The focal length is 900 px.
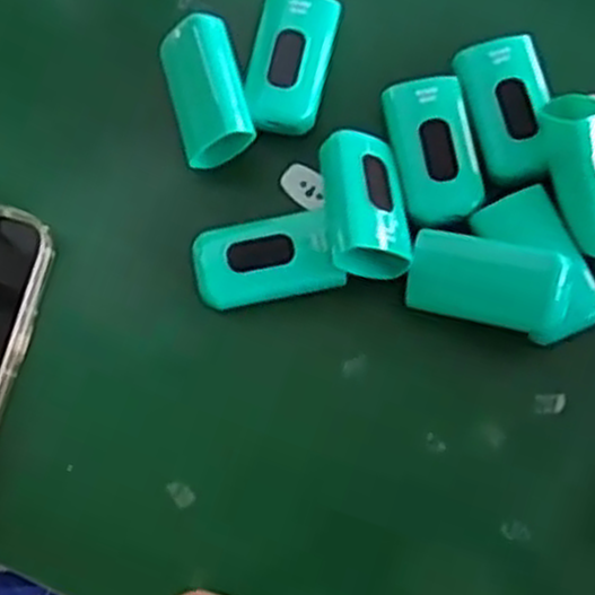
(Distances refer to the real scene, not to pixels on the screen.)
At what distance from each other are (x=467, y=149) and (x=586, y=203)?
2.25 inches

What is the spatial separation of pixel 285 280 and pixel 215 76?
0.322 ft

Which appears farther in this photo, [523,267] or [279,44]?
[279,44]

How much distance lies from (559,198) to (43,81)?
1.017 ft

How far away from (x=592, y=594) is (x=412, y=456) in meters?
0.092

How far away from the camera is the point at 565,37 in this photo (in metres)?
1.263

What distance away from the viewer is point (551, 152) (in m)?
0.407

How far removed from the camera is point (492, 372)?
0.408 m

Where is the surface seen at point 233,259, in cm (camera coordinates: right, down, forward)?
(-2.9, -1.7, 40.6)

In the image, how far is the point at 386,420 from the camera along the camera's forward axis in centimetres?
40.5

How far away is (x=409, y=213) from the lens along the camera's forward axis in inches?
16.16

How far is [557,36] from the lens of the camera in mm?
1280

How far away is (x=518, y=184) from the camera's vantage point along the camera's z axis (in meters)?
0.416

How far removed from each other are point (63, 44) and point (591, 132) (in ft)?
1.035

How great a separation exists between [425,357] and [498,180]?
3.45 inches

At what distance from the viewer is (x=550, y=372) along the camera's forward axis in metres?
0.406

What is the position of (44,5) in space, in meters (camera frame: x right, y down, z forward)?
(-0.148, -0.171, 0.525)

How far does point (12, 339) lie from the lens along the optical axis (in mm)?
405

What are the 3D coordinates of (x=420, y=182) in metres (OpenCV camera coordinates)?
(0.055, -0.052, 0.413)

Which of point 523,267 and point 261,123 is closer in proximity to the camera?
point 523,267
